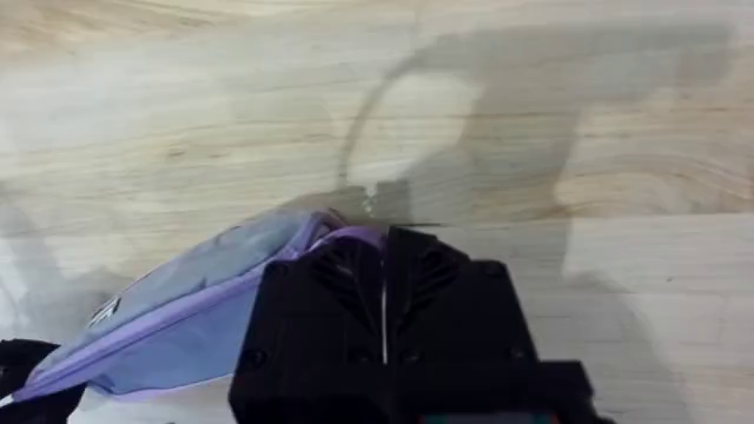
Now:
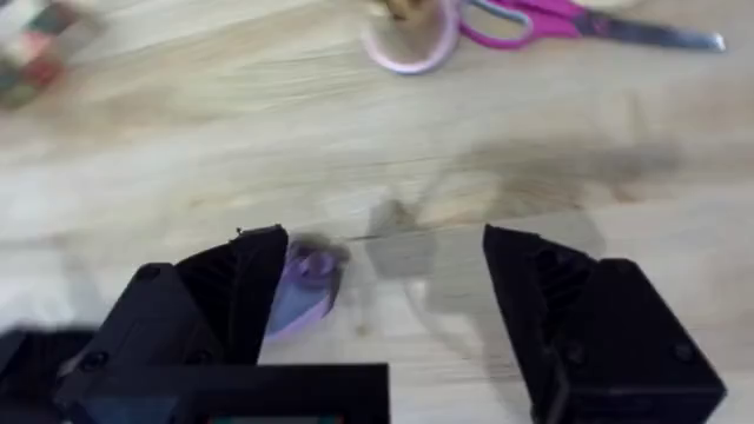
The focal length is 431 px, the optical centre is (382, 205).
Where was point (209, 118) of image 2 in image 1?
[192, 25]
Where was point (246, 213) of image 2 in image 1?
[251, 175]
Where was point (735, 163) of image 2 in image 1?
out of view
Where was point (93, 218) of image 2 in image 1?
[35, 164]
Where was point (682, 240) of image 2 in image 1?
out of view
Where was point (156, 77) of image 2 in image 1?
out of view
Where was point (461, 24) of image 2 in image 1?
out of view
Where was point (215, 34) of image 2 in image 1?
out of view
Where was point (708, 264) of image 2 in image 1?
out of view
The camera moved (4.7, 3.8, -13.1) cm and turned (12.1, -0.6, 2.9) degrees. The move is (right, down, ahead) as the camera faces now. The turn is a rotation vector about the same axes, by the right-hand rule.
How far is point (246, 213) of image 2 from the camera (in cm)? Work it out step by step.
Match in image 1: (251, 175)
Lens distortion: small
Without the rotation = (251, 175) rotated by (-12.1, 0.6, -2.9) degrees = (256, 273)
Disparity in y = 273 - 213 = 60 px
Pixels from centre = 273 - 205 = 68 px
Depth = (focal length × move down - pixels from centre × move ahead) / disparity = (431 × 3.8 - 68 × (-13.1)) / 60 = (1637.8 - (-890.8)) / 60 = 2528.6 / 60 = 42.1 cm
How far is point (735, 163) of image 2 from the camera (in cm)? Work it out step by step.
Match in image 1: out of view, so can't triangulate
Depth by eye ≈ 33.2 cm
